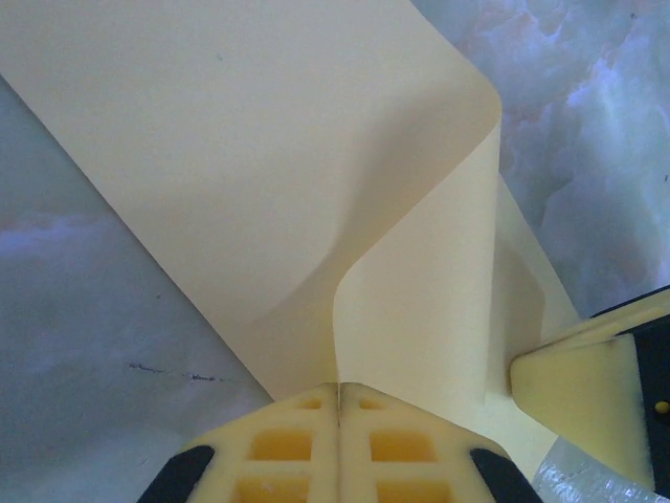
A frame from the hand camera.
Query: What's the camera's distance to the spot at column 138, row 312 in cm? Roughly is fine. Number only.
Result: 8
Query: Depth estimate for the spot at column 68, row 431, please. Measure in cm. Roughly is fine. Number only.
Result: 8
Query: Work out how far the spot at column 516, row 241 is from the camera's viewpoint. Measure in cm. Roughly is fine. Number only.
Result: 14
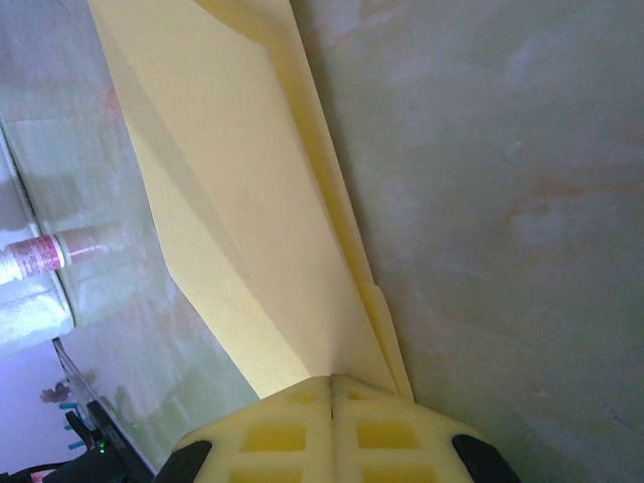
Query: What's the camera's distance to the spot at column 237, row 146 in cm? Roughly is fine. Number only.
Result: 9
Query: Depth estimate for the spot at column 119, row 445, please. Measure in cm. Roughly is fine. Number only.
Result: 38
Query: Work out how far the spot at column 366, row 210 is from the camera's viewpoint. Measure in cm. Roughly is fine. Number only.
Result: 7
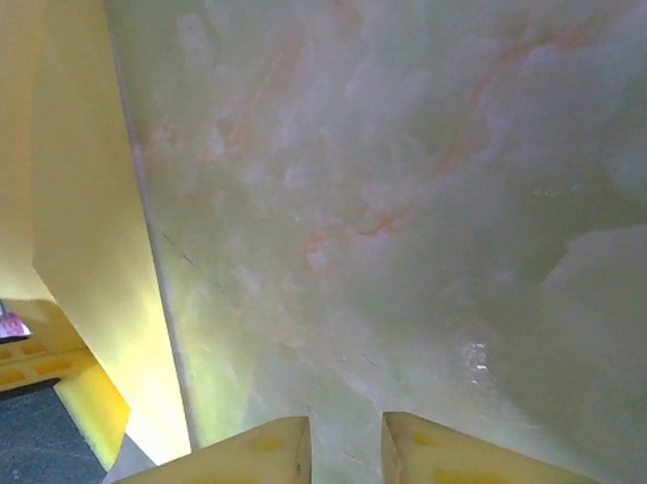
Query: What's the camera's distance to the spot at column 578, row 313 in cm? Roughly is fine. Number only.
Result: 8
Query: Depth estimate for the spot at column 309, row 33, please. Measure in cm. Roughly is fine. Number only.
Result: 10
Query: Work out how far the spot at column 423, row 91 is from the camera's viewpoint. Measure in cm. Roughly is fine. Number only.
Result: 9
